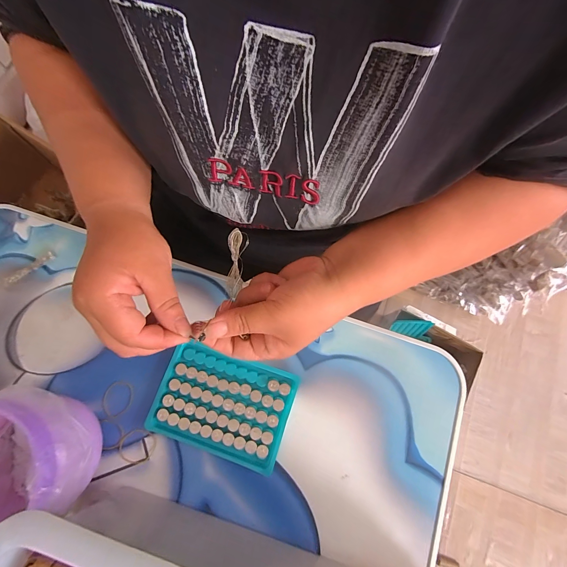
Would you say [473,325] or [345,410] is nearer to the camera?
[345,410]

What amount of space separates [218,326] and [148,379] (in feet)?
0.445

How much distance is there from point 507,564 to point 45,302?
1.165 m

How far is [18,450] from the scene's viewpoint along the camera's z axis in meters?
0.264

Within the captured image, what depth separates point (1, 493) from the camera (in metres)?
0.245

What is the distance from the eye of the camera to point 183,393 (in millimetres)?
281

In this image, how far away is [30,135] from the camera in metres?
0.545

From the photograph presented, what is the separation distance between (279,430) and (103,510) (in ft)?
0.555

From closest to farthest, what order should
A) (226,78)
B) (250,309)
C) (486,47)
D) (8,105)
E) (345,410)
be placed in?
1. (486,47)
2. (226,78)
3. (250,309)
4. (345,410)
5. (8,105)

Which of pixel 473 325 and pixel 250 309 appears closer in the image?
pixel 250 309

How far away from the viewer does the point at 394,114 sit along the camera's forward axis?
156 mm

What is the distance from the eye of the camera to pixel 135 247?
0.201 m

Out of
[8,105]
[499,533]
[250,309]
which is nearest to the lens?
[250,309]

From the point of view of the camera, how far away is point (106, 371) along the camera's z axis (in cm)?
29.5

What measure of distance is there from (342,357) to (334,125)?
0.731 feet

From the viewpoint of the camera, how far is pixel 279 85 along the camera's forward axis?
0.169 m

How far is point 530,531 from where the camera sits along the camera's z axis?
71.8 cm

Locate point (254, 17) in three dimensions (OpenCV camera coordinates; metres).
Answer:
(-0.016, -0.143, 0.150)

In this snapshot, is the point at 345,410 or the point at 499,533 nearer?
the point at 345,410

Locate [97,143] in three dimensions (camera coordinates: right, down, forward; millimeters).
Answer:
(-146, -110, 221)

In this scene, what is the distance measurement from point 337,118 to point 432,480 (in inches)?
12.87

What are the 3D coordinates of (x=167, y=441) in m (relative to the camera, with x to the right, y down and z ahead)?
(-0.116, 0.158, 0.280)

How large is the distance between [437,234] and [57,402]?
1.100 feet
